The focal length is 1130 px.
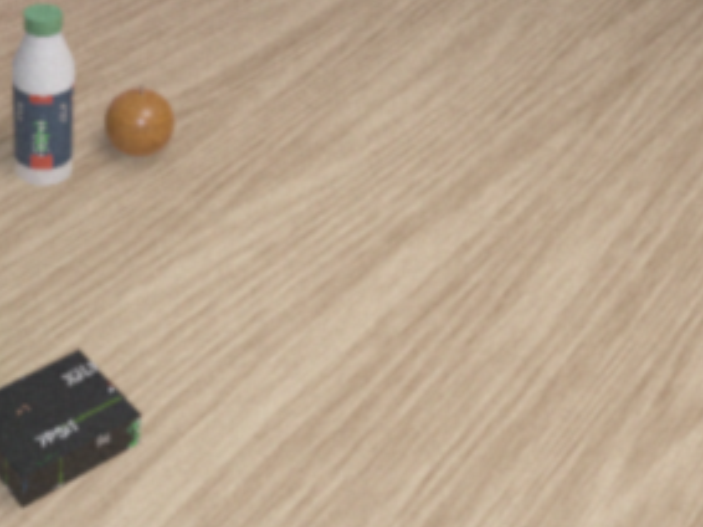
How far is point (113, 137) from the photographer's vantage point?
2.998 ft

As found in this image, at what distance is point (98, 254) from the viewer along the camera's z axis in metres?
0.837

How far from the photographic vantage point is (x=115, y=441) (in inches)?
27.08

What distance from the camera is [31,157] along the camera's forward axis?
2.862 feet

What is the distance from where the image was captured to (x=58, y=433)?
2.188ft

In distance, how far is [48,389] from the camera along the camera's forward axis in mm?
691

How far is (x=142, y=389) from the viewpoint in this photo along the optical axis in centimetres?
74.5
